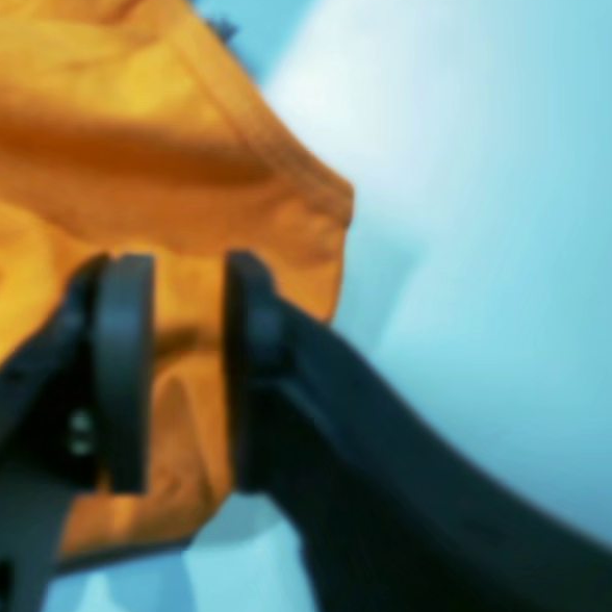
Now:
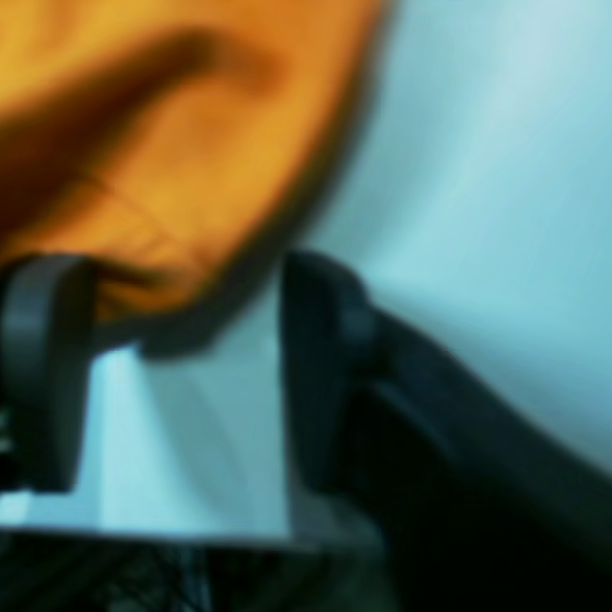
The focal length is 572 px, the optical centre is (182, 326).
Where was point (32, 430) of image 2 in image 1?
on the gripper
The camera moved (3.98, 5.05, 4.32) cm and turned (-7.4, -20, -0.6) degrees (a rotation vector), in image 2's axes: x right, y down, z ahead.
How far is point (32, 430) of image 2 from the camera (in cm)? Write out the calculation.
Match in image 1: it moves with the camera, so can't triangulate
Depth ≈ 8.8 cm
